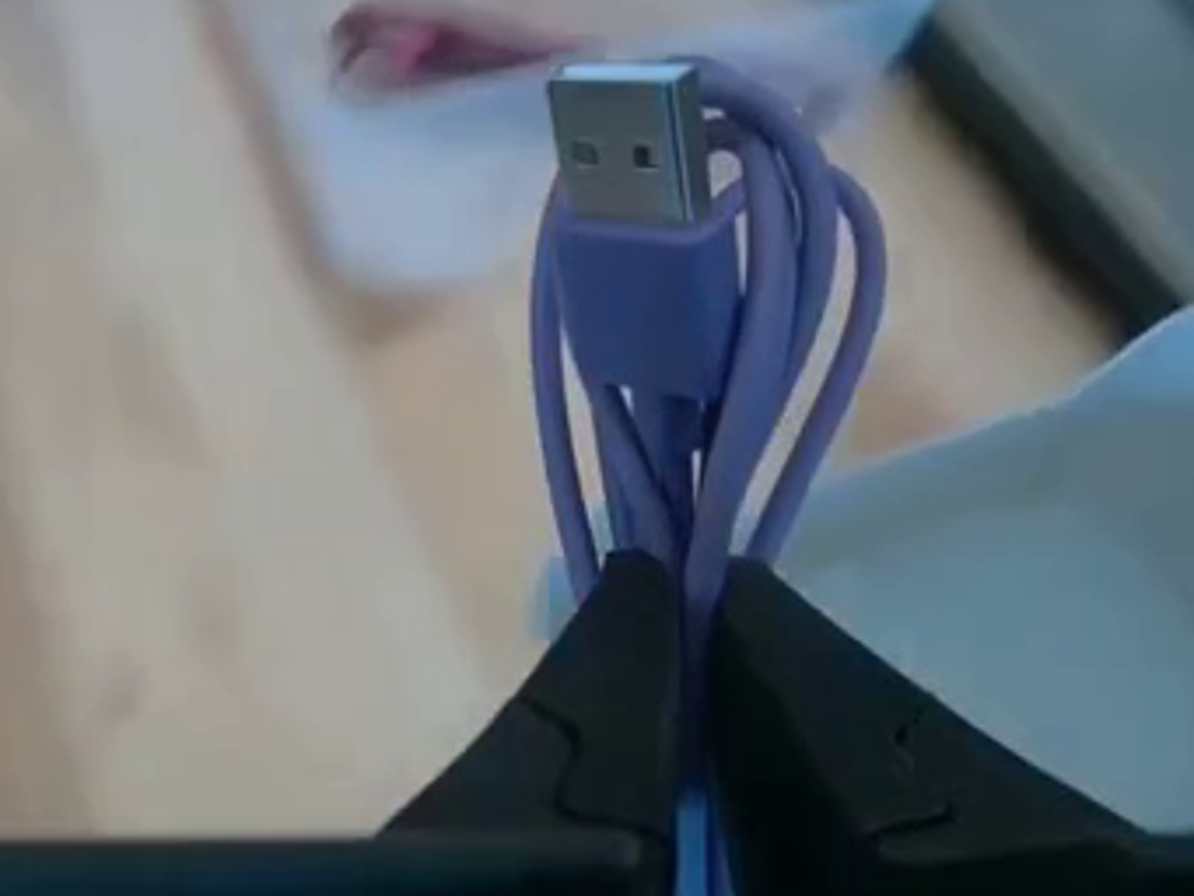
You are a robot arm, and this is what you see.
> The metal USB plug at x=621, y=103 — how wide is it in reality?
A gripper closing on the metal USB plug at x=621, y=103 needs an opening of about 1.3 cm.
